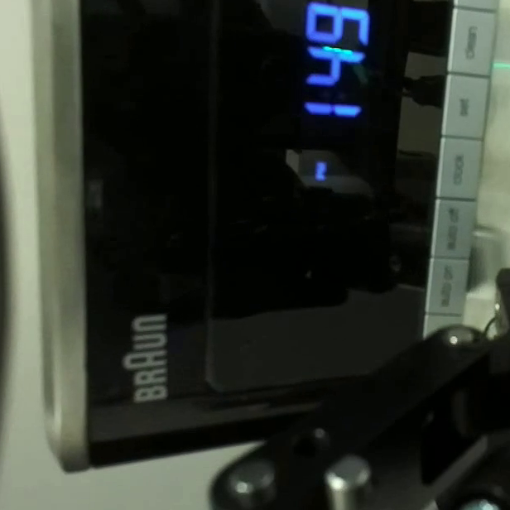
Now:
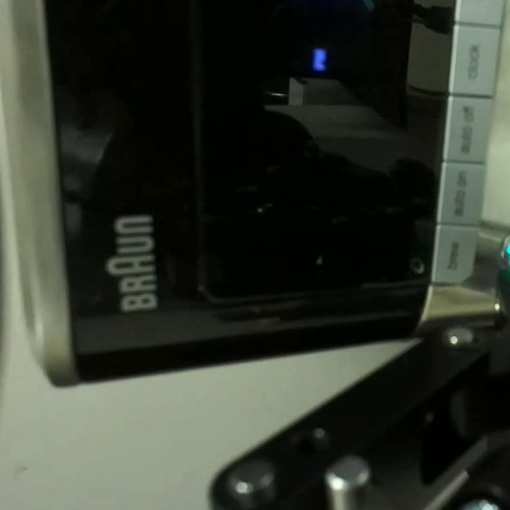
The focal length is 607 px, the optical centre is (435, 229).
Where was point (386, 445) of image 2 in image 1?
on the gripper
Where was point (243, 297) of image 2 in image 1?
[246, 385]
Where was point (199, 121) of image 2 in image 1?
[212, 228]
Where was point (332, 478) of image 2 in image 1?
on the gripper
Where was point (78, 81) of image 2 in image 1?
[107, 198]
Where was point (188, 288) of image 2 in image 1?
[195, 378]
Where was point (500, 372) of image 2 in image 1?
on the gripper
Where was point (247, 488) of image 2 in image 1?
on the gripper
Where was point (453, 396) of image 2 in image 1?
on the gripper
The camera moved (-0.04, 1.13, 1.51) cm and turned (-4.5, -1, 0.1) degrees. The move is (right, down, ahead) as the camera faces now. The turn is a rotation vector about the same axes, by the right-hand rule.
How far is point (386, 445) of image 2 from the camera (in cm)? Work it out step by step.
Match in image 1: it moves with the camera, so can't triangulate
Depth by eye ≈ 9.6 cm
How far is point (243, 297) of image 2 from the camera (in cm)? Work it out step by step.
Match in image 1: (246, 385)
Lens distortion: small
Without the rotation = (246, 385) rotated by (4.5, 1, -0.1) degrees = (261, 335)
Shift in y = 335 − 297 = 38 px
Pixels from centre = 335 − 229 = 106 px
Depth = (focal length × move down − pixels from centre × move ahead) / shift = (607 × 1.13 − 106 × 1.51) / 38 = (685.91 − 160.06) / 38 = 525.85 / 38 = 13.8 cm
